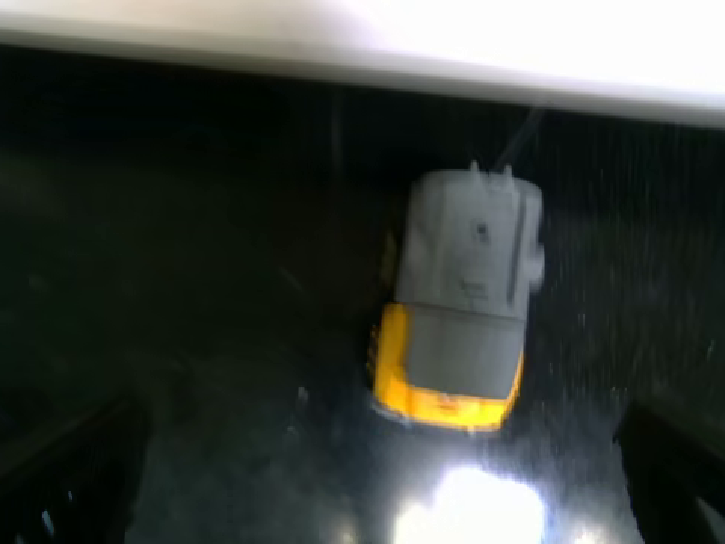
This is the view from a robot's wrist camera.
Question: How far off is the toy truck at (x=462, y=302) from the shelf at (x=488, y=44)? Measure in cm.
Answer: 8.3 centimeters

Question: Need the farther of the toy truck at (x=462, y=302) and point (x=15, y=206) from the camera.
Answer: Point (x=15, y=206).

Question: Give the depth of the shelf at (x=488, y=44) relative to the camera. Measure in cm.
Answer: Approximately 15.4 centimeters.

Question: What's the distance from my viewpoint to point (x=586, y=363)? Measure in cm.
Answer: Maybe 23.2 centimeters.

